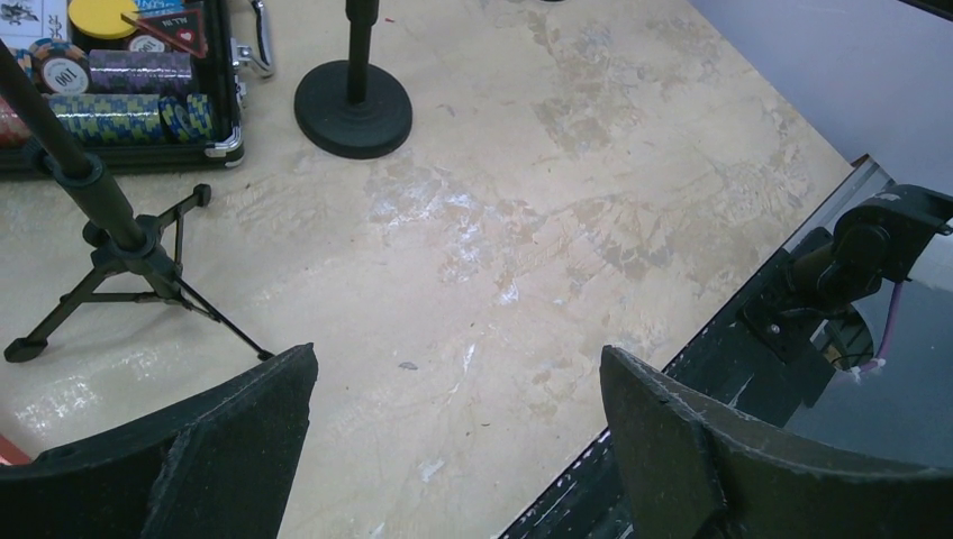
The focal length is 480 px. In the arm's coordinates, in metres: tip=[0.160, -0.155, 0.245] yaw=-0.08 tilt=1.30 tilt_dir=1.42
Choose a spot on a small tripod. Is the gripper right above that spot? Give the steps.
Small tripod: pixel (124, 236)
Spot straight below the gripper: (384, 442)
Error right in the picture ≈ -0.155 m
Error up in the picture ≈ 0.085 m
Picture right, in the arm's axes = (cos(yaw), sin(yaw)) = (cos(-0.08), sin(-0.08)) = (0.997, -0.080)
Picture up, in the arm's axes = (-sin(yaw), cos(yaw)) = (0.080, 0.997)
Move = error right · picture right + error up · picture up = -0.155 · (0.997, -0.080) + 0.085 · (0.080, 0.997) = (-0.148, 0.097) m
Target = tip + move = (0.160, -0.155) + (-0.148, 0.097) = (0.012, -0.058) m
Distance to move = √((-0.148)² + 0.097²) = 0.177 m
Lined up (within 0.02 m)? 0.177 ≥ 0.02, so no
